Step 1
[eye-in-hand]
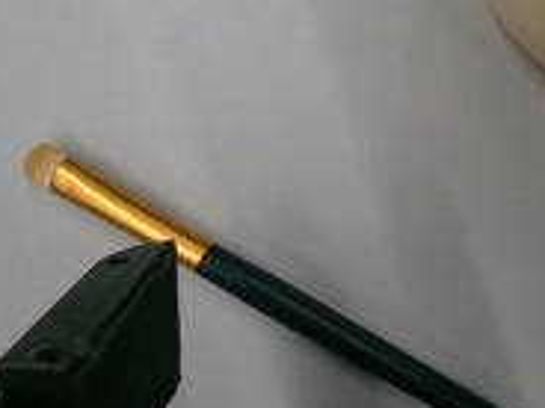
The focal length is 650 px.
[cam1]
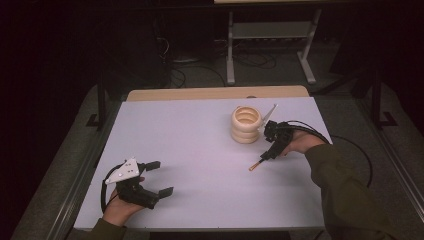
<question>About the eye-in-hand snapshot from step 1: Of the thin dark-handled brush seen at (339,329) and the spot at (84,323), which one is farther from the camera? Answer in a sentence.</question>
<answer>Checking the spot at (84,323) against the thin dark-handled brush seen at (339,329), the farther from the camera turns out to be the thin dark-handled brush seen at (339,329).</answer>
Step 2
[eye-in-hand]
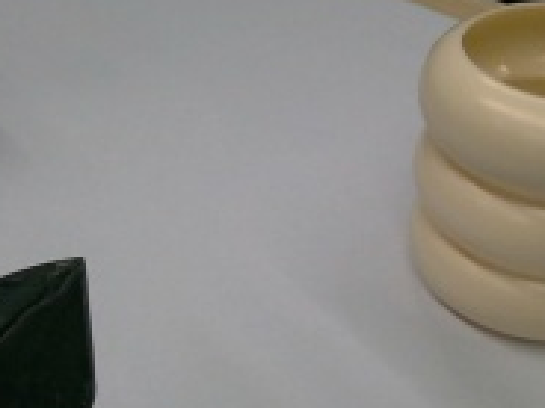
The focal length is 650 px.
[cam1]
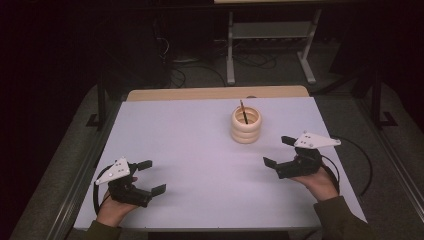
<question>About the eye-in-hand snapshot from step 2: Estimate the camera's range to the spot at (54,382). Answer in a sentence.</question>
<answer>As far as I can tell, the spot at (54,382) is 0.078 metres from the camera.</answer>
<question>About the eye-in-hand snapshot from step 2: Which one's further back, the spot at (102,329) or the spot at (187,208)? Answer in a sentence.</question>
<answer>Of the spot at (102,329) and the spot at (187,208), the one with the larger depth is the spot at (187,208).</answer>
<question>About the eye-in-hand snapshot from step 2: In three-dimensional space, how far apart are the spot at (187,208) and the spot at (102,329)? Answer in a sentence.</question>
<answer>The 3D distance between the spot at (187,208) and the spot at (102,329) comes to 0.079 metres.</answer>
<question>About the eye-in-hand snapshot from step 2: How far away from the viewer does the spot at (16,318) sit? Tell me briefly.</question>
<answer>The spot at (16,318) sits 0.073 metres from the camera.</answer>
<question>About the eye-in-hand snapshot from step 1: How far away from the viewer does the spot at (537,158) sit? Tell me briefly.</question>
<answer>The depth at the spot at (537,158) is 0.135 metres.</answer>
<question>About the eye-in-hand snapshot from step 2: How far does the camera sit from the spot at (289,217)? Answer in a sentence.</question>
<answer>The spot at (289,217) appears at a camera distance of 0.308 metres.</answer>
